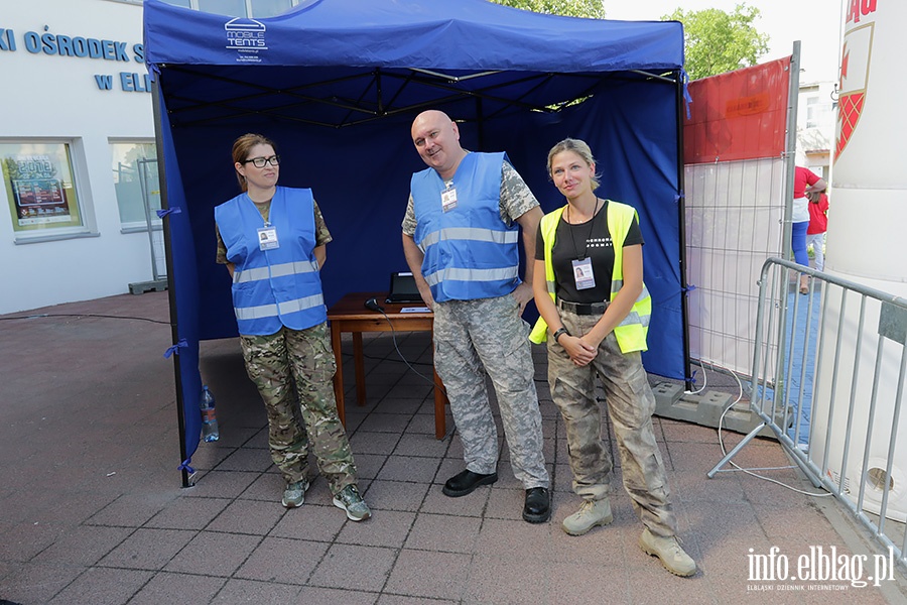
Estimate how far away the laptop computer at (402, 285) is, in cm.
400.0
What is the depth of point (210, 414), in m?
3.268
